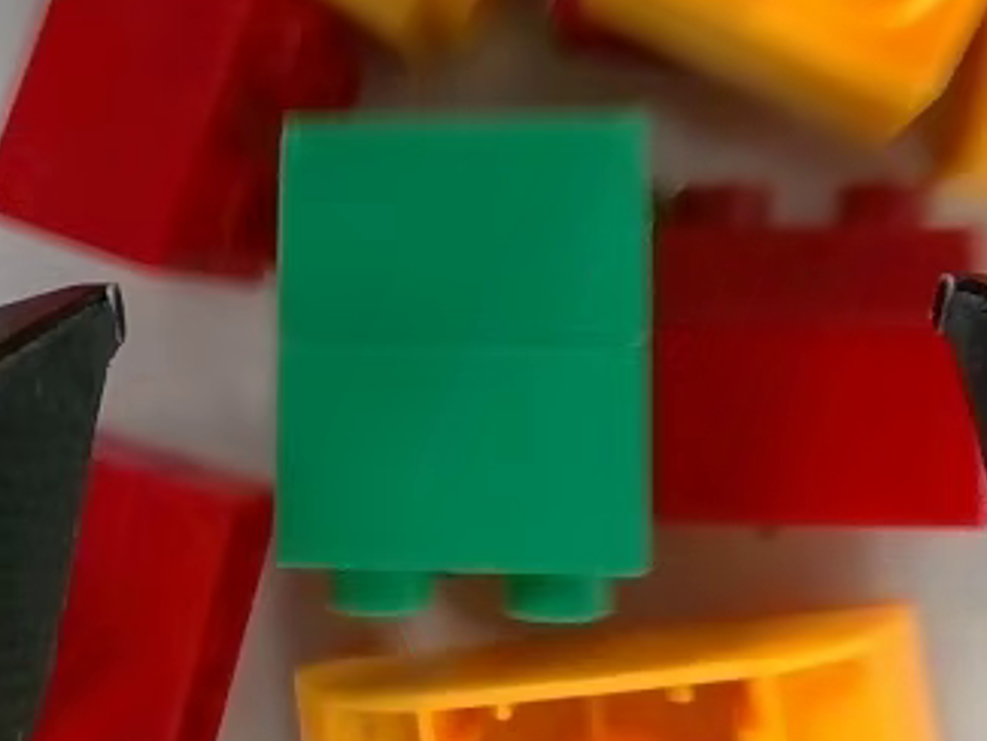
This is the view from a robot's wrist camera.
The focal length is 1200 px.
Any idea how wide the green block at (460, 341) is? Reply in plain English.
1.2 in
